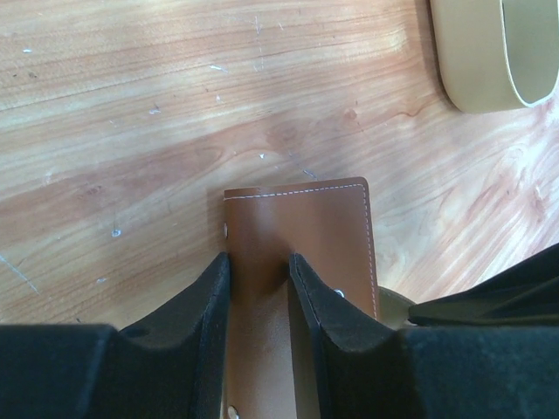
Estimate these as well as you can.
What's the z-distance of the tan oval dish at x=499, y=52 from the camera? 22.0 centimeters.
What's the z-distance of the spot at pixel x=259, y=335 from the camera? 14.5 centimeters.
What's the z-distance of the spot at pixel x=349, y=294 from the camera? 16.5 centimeters.
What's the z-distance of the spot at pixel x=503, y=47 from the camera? 21.7 centimeters.
